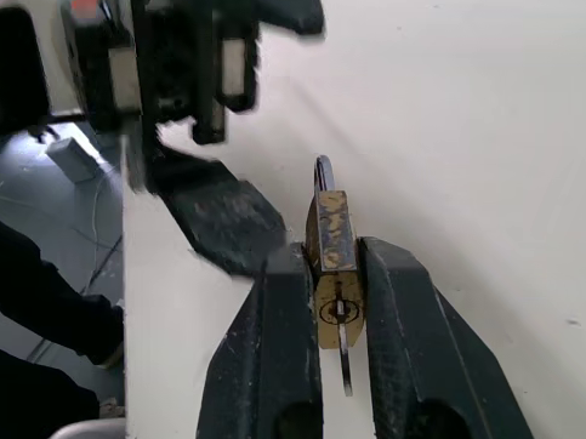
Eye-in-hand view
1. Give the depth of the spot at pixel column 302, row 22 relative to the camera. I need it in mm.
107
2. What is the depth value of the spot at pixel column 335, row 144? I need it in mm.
282
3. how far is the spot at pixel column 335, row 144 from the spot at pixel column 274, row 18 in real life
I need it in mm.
173
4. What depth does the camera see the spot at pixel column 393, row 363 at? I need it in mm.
68
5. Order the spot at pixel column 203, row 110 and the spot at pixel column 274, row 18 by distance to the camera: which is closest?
spot at pixel column 274, row 18
